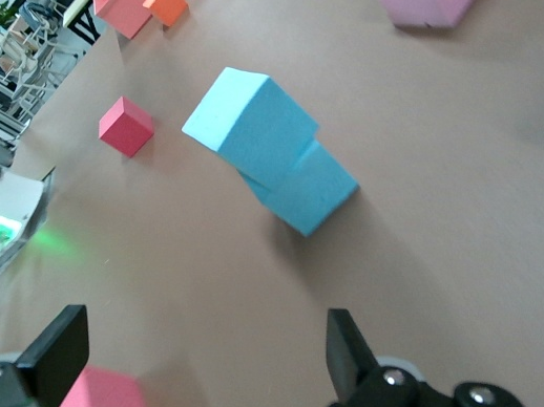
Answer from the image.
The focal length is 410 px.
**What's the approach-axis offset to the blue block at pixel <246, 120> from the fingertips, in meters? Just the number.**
0.109

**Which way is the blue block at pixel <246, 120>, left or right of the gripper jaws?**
right

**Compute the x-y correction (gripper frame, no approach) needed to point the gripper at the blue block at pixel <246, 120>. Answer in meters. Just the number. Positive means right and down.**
0.017, -0.079

